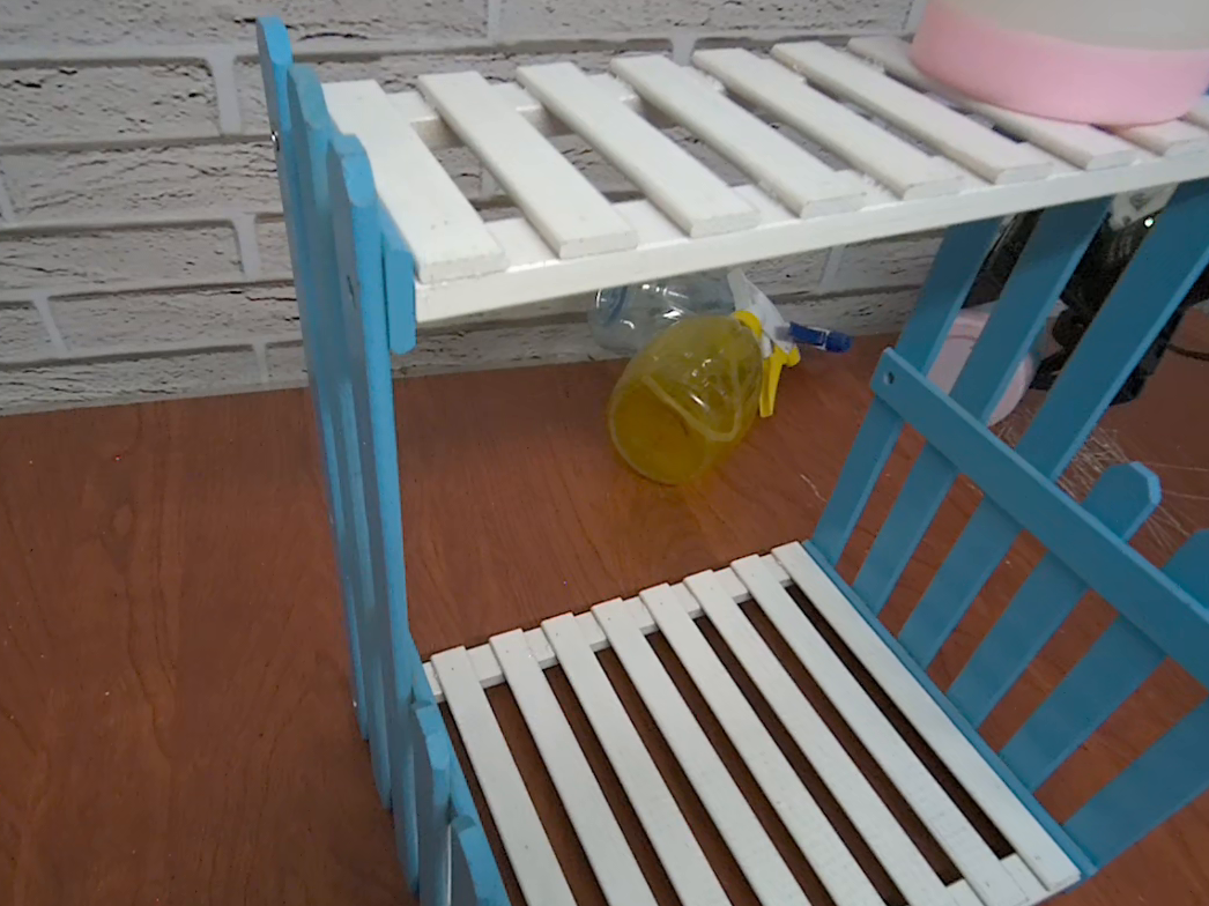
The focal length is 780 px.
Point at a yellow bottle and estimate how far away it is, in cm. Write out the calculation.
Pixel: (692, 390)
Endpoints: (622, 458), (764, 329)
Size in the image = √((764 − 622)² + (458 − 329)²) = 192 px
Physical size ≈ 13.2 cm
Distance = focal length × physical size / size in the image = 780 × 13.2 / 192 = 53.6 cm
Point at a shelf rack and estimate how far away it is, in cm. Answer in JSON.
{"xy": [861, 149], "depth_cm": 20.2}
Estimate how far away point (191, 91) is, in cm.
48.5
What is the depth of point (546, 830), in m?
0.37
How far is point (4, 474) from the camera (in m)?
0.52
